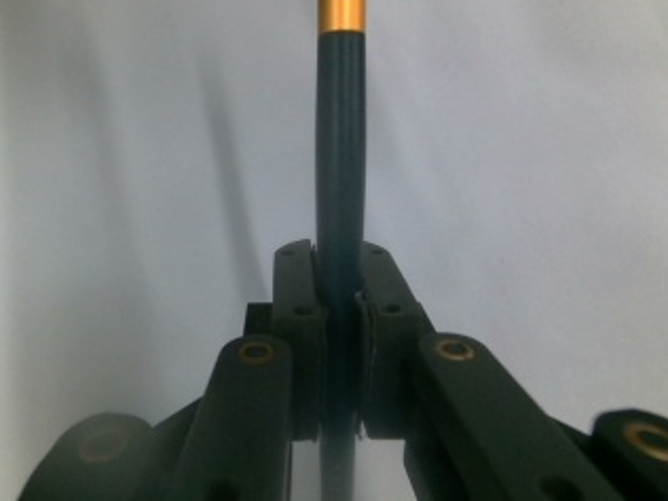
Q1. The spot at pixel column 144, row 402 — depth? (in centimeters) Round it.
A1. around 13 cm

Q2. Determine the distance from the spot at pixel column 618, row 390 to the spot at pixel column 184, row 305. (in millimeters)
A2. around 130 mm

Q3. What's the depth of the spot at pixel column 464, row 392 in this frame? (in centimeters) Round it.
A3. around 6 cm

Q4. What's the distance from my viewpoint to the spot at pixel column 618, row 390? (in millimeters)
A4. around 141 mm

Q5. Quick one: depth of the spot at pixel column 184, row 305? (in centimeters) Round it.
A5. around 14 cm

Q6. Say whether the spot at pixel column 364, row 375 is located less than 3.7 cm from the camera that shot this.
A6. no

